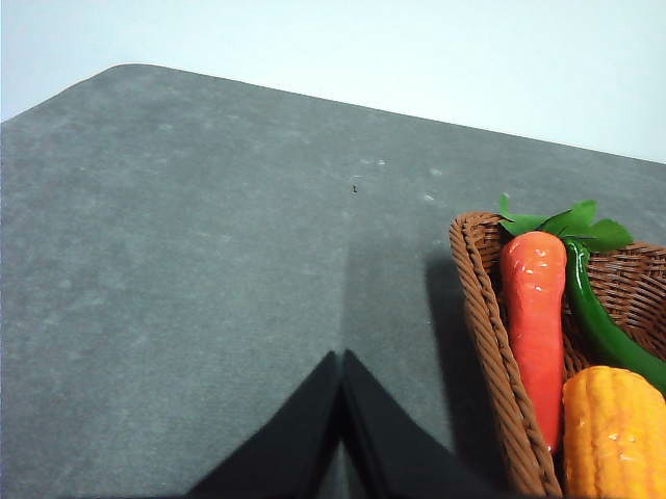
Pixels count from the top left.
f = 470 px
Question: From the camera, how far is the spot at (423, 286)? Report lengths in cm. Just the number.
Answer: 36.6

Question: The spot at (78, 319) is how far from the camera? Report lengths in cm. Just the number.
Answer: 27.4

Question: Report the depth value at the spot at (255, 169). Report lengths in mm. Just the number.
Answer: 478

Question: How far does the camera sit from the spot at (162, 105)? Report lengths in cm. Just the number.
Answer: 57.8

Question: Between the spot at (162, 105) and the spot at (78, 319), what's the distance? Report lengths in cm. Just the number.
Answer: 37.8

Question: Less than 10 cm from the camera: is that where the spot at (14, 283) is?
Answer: No

